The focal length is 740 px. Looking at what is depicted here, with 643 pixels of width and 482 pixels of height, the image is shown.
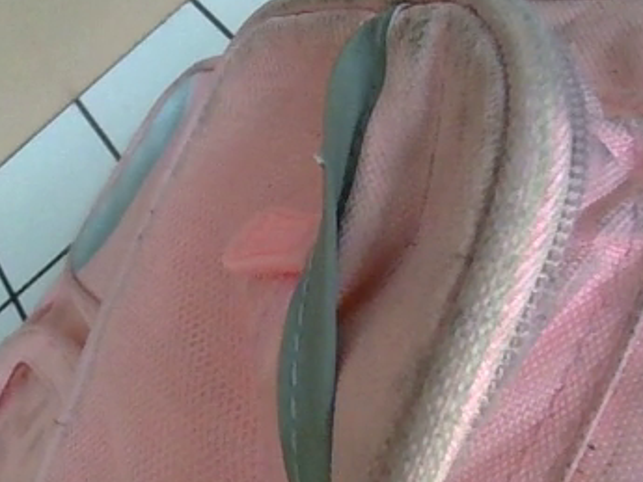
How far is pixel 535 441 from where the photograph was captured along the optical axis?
8.6 centimetres

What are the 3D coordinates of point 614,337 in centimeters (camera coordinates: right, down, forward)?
(3.6, 1.2, 8.8)

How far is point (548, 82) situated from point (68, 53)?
44.4 cm

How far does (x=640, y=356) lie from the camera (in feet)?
0.288

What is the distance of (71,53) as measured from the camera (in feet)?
1.548

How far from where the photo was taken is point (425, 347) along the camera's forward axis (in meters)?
0.071

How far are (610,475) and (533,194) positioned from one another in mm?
36

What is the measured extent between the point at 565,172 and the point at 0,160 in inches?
18.79

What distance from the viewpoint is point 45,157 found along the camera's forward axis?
47.7 centimetres

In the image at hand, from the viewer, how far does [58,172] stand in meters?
0.467

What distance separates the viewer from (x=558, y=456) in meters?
0.085

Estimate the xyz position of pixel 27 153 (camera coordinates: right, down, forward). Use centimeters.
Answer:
(-19.1, -5.6, 48.6)

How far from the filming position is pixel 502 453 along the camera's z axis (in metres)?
0.085

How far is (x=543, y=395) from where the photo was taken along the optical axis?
0.285 feet

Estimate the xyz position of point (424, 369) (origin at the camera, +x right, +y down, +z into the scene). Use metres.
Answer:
(0.010, 0.012, 0.070)
